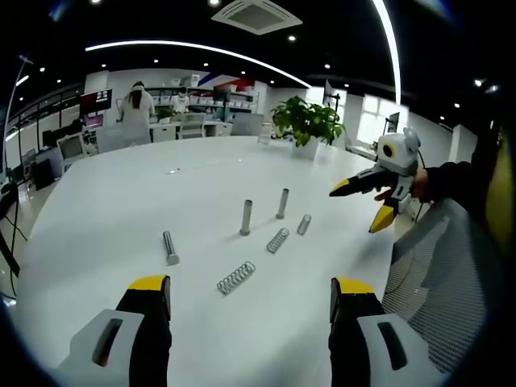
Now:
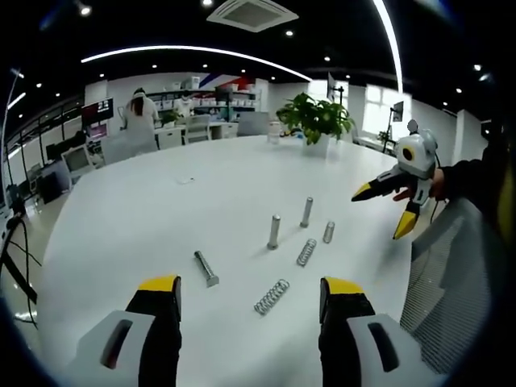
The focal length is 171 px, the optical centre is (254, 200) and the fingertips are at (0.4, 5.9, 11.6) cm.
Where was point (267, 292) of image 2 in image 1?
[231, 272]
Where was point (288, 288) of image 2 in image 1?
[254, 271]
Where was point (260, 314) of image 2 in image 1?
[222, 293]
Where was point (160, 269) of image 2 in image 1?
[132, 248]
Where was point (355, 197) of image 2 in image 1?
[333, 192]
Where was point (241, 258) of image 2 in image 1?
[211, 241]
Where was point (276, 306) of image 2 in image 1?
[241, 287]
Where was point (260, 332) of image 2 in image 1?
[222, 313]
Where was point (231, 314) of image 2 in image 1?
[193, 291]
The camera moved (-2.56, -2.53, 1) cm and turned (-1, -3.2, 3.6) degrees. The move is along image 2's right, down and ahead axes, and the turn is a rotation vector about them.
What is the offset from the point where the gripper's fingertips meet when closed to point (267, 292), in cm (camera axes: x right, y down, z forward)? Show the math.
Match in image 1: (231, 272)
Lens distortion: too large to triangulate
Depth ≈ 19.0 cm
Right of the camera ≈ 1.6 cm
Down from the camera ≈ 11.5 cm
Offset = (right, down, depth) - fingertips = (1.6, 11.5, 19.0) - (0.4, 5.9, 11.6) = (1.2, 5.6, 7.4) cm
Between the fingers? no
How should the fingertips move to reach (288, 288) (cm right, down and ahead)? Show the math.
Match in image 1: (254, 271)
Lens distortion: too large to triangulate
Depth ≈ 19.5 cm
Right of the camera ≈ 4.3 cm
Down from the camera ≈ 11.3 cm
Offset = (right, down, depth) - fingertips = (4.3, 11.3, 19.5) - (0.4, 5.9, 11.6) = (3.9, 5.4, 7.9) cm
Between the fingers? no
